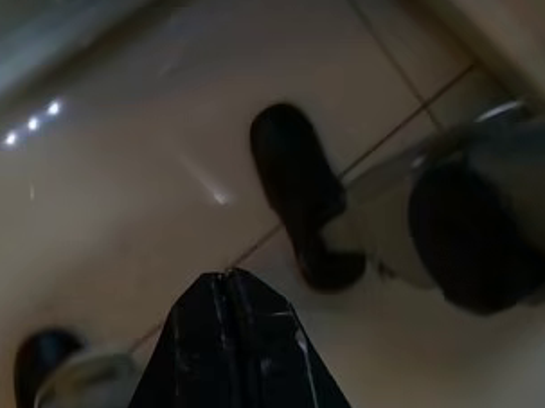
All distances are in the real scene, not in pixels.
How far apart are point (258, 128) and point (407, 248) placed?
0.265 m

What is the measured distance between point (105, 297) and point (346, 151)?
284 millimetres

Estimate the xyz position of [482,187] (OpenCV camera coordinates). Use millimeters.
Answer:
(102, -8, 370)

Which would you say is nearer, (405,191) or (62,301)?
(405,191)

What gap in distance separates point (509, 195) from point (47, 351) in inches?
16.06

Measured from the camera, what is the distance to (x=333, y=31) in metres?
0.751

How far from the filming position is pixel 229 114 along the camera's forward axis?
0.713 metres

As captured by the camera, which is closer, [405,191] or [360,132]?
[405,191]

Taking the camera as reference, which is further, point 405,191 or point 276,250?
point 276,250

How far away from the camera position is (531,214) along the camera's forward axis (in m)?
0.338

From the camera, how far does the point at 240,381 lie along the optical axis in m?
0.082

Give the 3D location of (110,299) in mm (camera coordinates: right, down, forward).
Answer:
(-150, 88, 651)

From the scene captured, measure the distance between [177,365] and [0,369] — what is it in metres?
0.588

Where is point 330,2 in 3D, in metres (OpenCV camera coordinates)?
(0.057, -0.205, 0.749)

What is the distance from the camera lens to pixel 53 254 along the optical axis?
25.10 inches

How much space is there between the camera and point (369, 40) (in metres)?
0.764

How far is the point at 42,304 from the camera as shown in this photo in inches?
24.80

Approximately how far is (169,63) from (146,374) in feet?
2.076

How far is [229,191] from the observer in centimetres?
70.4

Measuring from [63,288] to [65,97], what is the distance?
17.6 centimetres

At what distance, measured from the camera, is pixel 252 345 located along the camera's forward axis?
8.6cm
